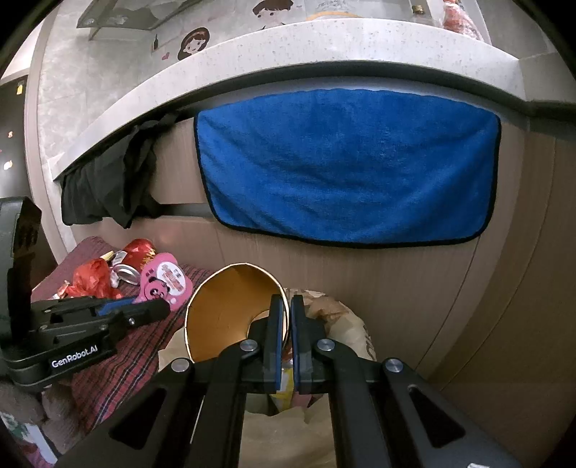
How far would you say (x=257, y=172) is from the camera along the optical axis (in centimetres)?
23.9

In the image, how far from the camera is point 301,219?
24.8 centimetres

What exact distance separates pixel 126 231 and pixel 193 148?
318mm

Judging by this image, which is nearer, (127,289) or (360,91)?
(360,91)

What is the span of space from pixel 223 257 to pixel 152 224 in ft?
0.572

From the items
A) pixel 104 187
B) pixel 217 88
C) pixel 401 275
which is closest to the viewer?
pixel 217 88

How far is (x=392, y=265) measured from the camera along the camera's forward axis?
0.831ft

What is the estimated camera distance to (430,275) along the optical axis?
0.240 m

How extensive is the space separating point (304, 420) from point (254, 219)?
22.7cm

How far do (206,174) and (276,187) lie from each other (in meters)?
0.095

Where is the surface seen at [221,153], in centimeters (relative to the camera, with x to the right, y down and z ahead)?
(-7.7, -10.7, 24.0)

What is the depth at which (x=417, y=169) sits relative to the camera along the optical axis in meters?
0.181

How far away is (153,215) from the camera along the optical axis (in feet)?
1.154

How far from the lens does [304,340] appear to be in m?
0.085

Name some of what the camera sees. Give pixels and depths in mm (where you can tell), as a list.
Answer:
- open cream plastic bag (346, 324): 240 mm
- black cloth (108, 180): 310 mm
- red plaid cloth (119, 353)
- crushed red can (135, 259): 337 mm
- red paper cup (223, 306): 139 mm
- crumpled red wrapper (90, 277)

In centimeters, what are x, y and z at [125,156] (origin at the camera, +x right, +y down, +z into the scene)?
(-23.1, -12.6, 23.7)

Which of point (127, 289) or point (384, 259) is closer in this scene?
point (384, 259)

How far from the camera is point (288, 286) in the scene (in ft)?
1.064
